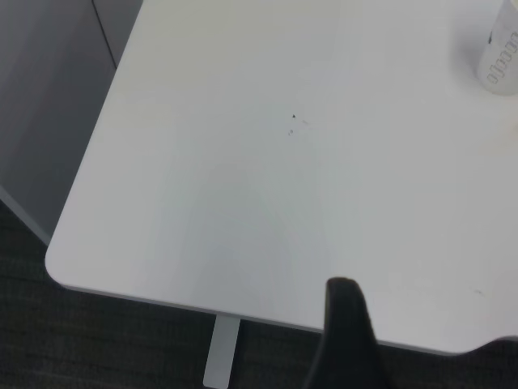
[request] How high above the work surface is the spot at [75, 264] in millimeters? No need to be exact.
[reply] 0 millimetres
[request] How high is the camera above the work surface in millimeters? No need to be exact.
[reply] 471 millimetres
